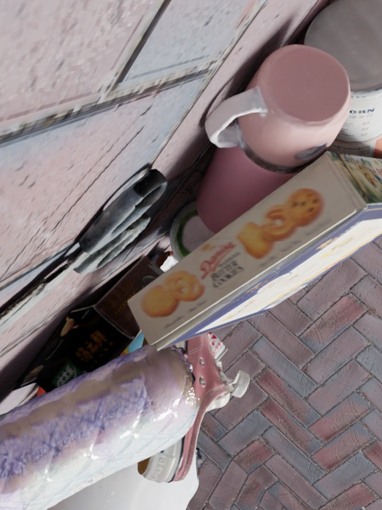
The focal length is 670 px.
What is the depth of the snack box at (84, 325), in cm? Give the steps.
Edge pixels: (16, 384), (164, 271)
True size ≈ 16.3 cm
Size in the image = √((164 - 16)² + (384 - 271)²) = 186 px
Distance = focal length · true size / size in the image = 670 · 16.3 / 186 = 58.7 cm
